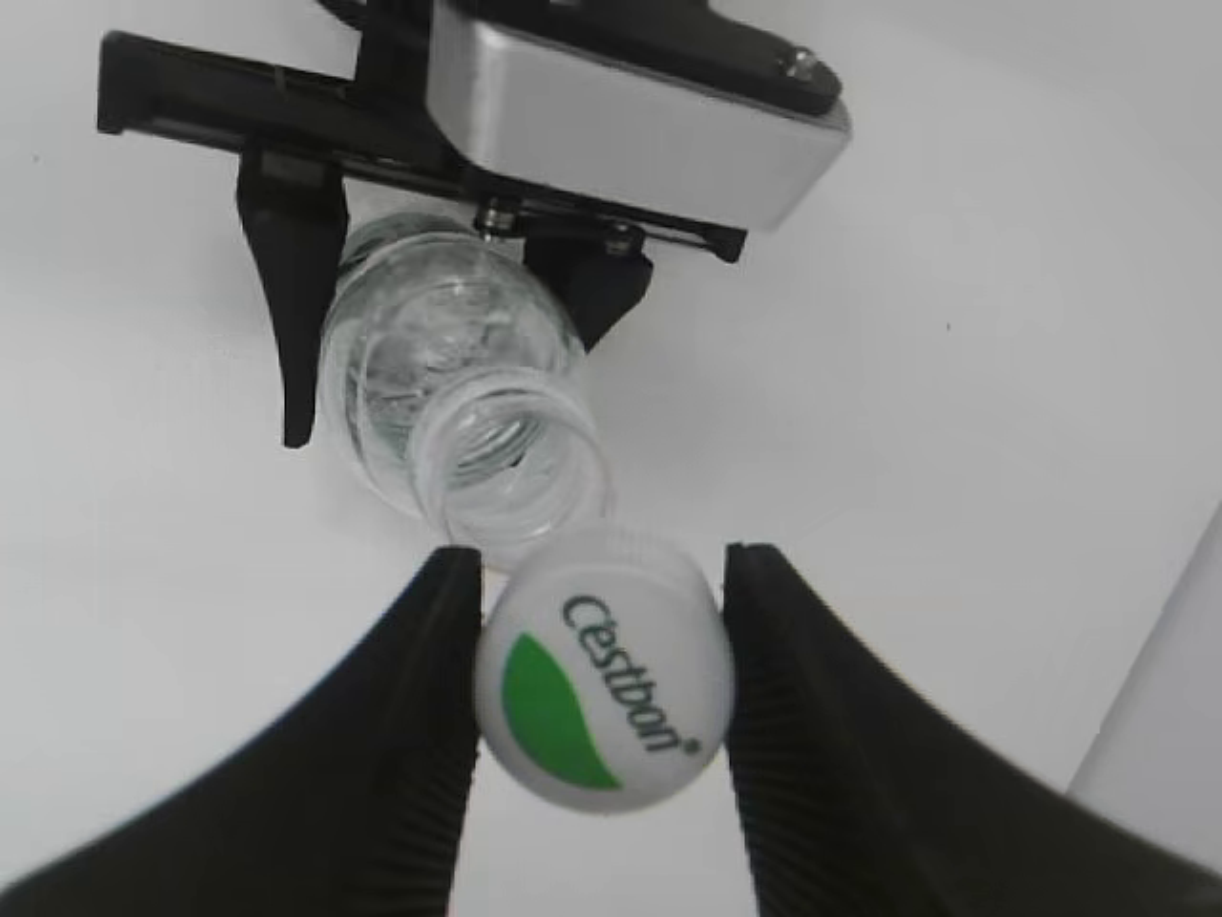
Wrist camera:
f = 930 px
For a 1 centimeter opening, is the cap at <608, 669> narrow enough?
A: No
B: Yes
A: No
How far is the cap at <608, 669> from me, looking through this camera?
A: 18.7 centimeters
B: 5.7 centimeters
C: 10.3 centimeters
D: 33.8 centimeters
C: 10.3 centimeters
